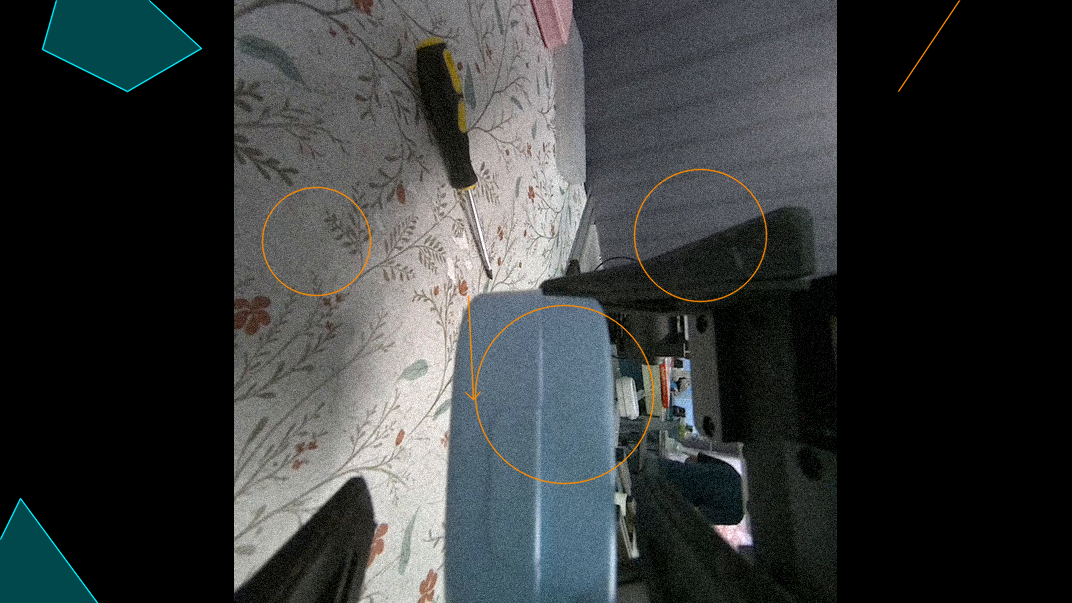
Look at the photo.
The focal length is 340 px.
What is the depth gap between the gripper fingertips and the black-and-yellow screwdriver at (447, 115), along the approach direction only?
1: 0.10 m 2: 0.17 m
2: 0.17 m
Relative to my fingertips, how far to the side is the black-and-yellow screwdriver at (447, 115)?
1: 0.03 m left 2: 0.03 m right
1: 0.03 m left
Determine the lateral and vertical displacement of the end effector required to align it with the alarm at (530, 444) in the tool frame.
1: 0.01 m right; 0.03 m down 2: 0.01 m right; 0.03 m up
2: 0.01 m right; 0.03 m up
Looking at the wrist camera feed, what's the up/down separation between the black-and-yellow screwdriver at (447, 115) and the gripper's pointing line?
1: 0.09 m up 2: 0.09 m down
1: 0.09 m up
